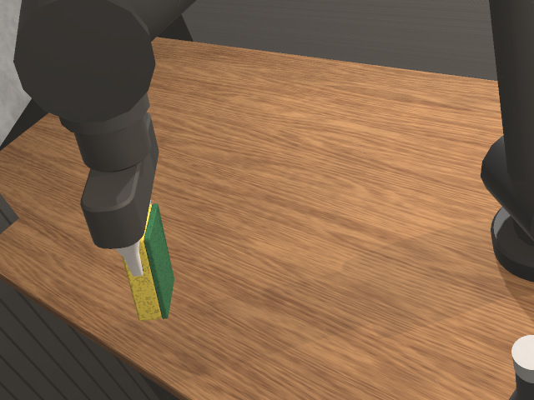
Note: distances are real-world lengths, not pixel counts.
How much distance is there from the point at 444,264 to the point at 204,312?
1.089 feet

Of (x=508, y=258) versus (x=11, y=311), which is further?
(x=11, y=311)

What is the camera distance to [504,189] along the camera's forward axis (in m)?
0.765

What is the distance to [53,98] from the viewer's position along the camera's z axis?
0.507 metres

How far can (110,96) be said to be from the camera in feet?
1.695

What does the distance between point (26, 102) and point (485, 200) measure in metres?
3.250

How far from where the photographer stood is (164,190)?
1190 mm

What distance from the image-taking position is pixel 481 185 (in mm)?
948

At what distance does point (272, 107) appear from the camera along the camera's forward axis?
1279mm

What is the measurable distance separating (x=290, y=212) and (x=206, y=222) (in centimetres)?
14.3

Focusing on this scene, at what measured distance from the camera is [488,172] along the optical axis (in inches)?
31.20

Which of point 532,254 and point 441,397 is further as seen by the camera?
point 532,254

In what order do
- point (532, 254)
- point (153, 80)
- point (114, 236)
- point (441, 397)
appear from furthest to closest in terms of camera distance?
point (153, 80)
point (532, 254)
point (441, 397)
point (114, 236)

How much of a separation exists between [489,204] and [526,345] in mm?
456

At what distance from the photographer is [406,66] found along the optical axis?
4.622ft

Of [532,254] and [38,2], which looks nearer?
[38,2]

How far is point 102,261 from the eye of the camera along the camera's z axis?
1.099 m

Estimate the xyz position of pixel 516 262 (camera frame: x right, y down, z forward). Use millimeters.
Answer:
(294, 73, 792)

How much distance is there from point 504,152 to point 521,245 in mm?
118

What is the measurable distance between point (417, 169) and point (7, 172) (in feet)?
2.889

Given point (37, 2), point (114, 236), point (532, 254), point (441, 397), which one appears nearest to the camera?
point (37, 2)

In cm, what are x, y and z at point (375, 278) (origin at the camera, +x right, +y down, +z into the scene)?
(14.2, 10.4, 88.5)

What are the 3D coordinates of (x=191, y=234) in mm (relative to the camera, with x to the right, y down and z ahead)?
(-121, 55, 1075)
